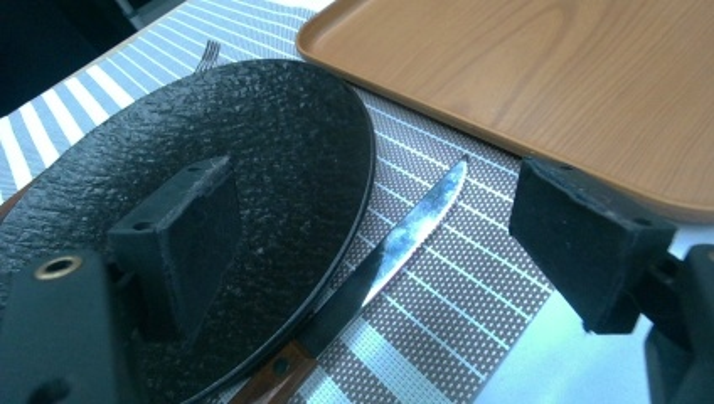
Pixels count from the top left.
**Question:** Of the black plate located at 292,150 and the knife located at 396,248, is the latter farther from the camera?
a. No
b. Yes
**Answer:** a

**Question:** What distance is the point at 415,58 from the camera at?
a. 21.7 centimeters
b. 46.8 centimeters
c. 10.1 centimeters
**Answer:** a

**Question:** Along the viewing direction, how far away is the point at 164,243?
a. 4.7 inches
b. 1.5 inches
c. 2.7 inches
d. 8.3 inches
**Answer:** c

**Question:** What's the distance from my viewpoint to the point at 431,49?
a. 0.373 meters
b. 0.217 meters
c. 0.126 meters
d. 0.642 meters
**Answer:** b

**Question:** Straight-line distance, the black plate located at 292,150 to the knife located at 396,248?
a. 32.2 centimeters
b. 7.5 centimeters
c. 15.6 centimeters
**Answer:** b

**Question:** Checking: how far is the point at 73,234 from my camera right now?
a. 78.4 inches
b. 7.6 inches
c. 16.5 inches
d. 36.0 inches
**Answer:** b

